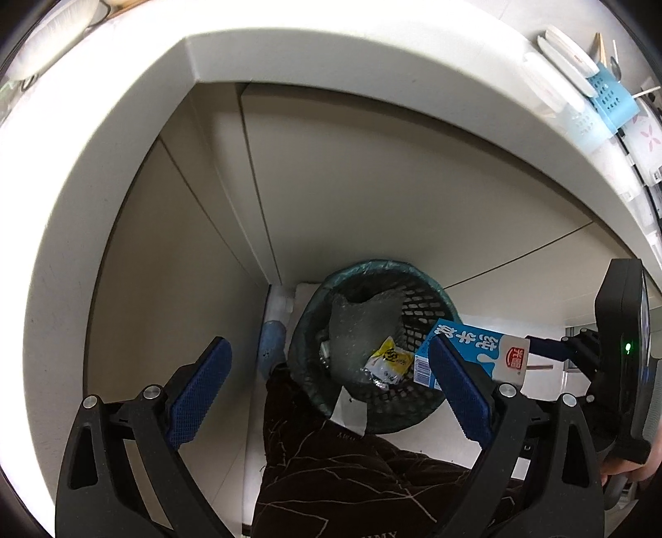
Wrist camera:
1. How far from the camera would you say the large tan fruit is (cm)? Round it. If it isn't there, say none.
none
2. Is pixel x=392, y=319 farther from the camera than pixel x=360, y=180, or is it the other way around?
pixel x=392, y=319
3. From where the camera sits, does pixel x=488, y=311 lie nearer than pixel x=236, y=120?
no
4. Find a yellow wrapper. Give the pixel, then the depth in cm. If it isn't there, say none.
x=389, y=360, 48 cm
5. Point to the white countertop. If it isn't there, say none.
x=331, y=53
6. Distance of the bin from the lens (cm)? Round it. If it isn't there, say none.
roughly 40 cm
